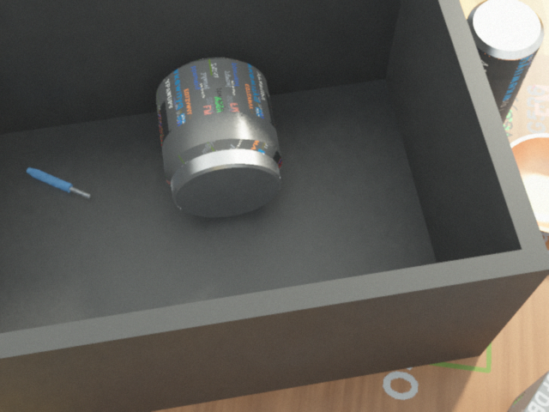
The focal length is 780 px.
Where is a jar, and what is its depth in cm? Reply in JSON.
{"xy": [218, 137], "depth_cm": 54.1}
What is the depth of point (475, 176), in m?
0.473
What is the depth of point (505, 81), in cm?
54.3
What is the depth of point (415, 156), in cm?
60.7
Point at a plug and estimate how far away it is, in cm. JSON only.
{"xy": [56, 182], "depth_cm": 61.8}
